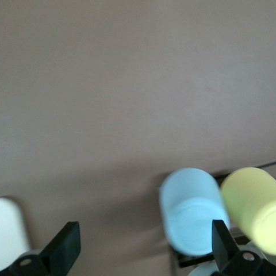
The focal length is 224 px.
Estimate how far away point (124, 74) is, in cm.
35.8
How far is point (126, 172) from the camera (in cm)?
36.4
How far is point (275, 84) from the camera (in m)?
0.365
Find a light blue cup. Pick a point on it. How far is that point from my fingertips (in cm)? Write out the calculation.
Where the fingertips would meet: at (147, 224), depth ≈ 16.4 cm
Light blue cup: at (191, 209), depth ≈ 21.5 cm
Ahead = object depth - fingertip depth = 21.5 - 16.4 = 5.1 cm
Right of the fingertips ≈ 4.0 cm
Down from the fingertips ≈ 0.4 cm
Straight-line distance = sqrt(ahead^2 + right^2 + down^2) = sqrt(5.1^2 + 4.0^2 + 0.4^2) = 6.5 cm
